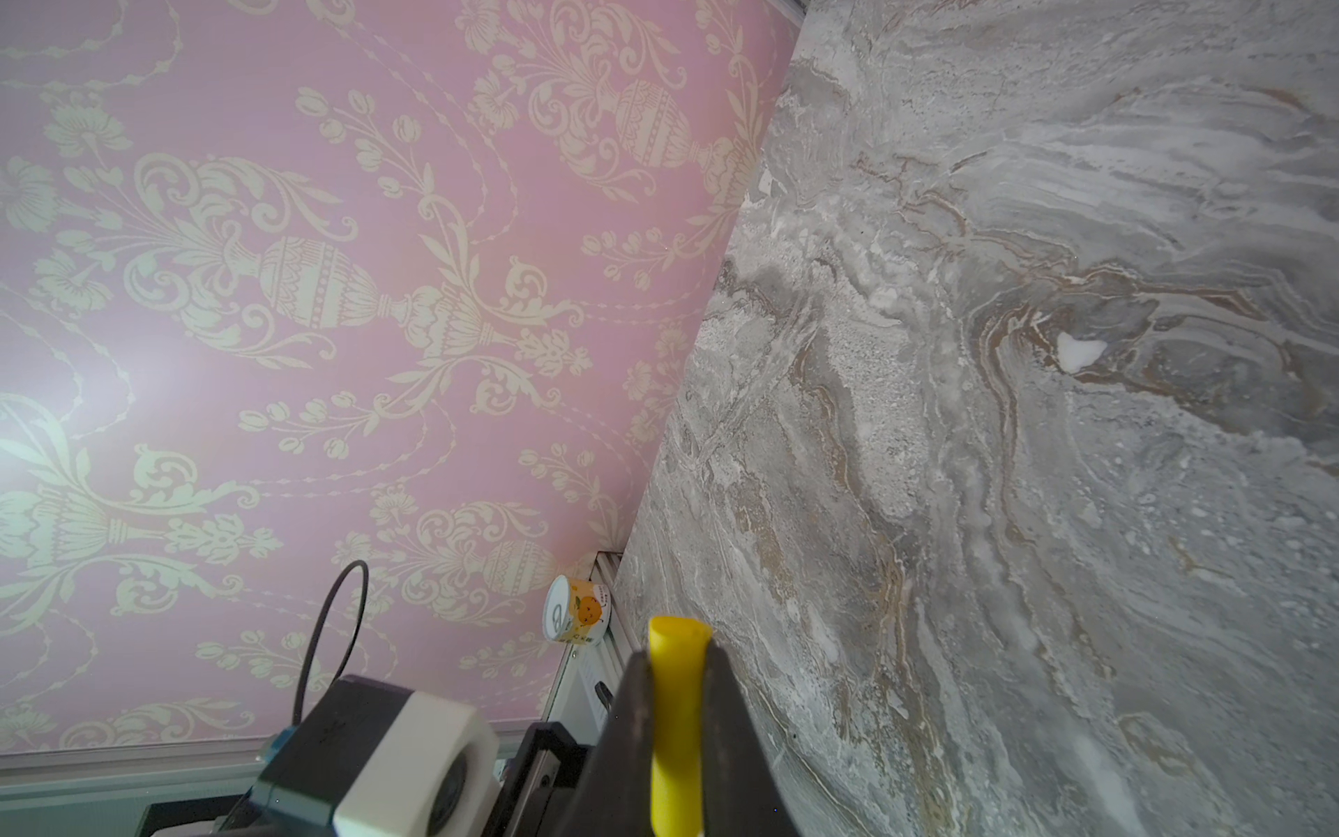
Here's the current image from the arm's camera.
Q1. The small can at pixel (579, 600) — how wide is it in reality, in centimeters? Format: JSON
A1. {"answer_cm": 8.9}

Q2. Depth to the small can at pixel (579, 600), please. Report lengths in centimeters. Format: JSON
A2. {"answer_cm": 59.6}

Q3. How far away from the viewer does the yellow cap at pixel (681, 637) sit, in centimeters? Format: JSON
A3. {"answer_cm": 9.4}

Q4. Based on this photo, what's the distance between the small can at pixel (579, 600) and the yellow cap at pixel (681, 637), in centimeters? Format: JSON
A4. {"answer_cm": 55.0}

